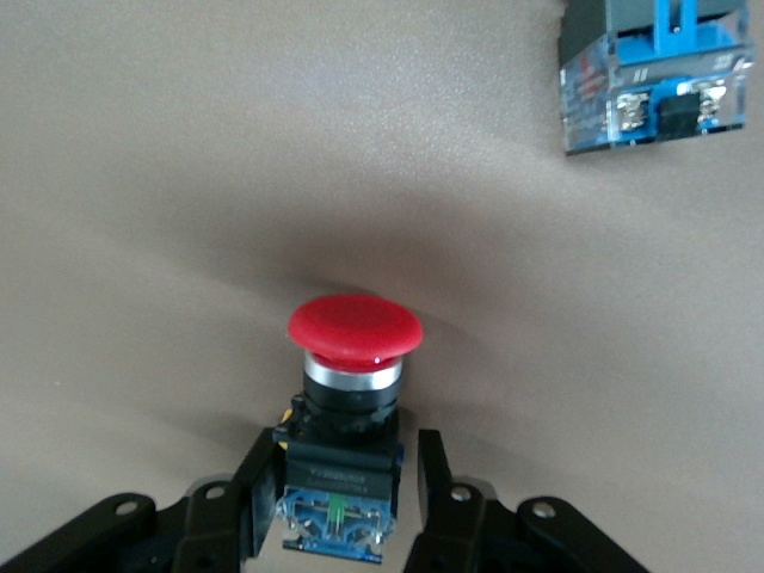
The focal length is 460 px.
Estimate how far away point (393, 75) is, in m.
0.137
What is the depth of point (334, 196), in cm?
14.6
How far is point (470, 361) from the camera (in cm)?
15.6
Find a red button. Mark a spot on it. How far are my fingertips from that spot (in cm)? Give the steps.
Where the fingertips would meet: at (354, 456), depth ~ 16.4 cm
Red button: at (353, 333), depth ~ 12.8 cm
Ahead = object depth - fingertip depth = 12.8 - 16.4 = -3.6 cm
Right of the fingertips ~ 0.2 cm
Down from the fingertips ~ -4.7 cm
Distance = sqrt(ahead**2 + right**2 + down**2) = sqrt((-3.6)**2 + 0.2**2 + (-4.7)**2) = 5.9 cm
